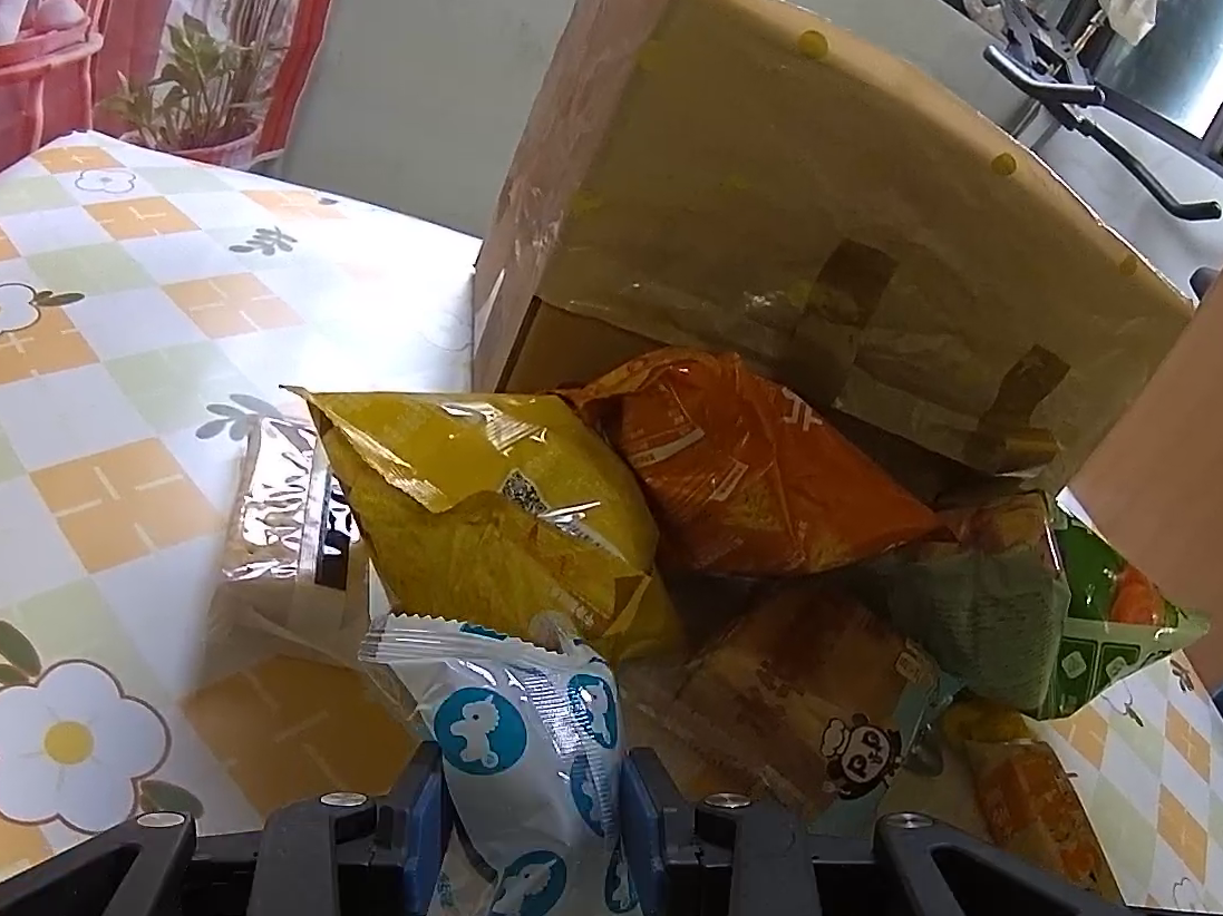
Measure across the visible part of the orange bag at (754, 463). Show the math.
Physical span ≈ 7.5 cm
Opposite edges: (690, 350), (816, 572)
Apparent span = √((816 - 690)² + (572 - 350)²) = 255 px
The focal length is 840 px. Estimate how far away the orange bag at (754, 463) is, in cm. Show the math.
Depth = focal length · physical span / apparent span = 840 · 7.5 / 255 = 24.7 cm
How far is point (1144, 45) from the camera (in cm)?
116.4
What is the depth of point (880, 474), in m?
0.237
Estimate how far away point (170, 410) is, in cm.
27.4
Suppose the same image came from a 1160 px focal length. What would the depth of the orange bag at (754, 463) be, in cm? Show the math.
Depth = focal length · physical span / apparent span = 1160 · 7.5 / 255 = 34.1 cm
